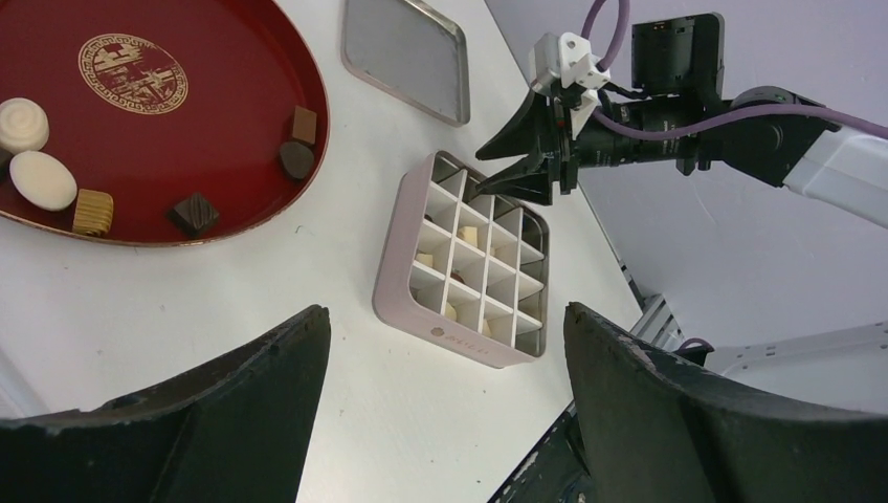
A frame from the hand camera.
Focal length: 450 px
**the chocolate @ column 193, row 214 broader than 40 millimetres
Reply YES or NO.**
NO

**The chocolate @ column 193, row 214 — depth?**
About 33 centimetres

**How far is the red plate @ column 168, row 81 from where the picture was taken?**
About 36 centimetres

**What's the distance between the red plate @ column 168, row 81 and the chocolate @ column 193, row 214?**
About 12 centimetres

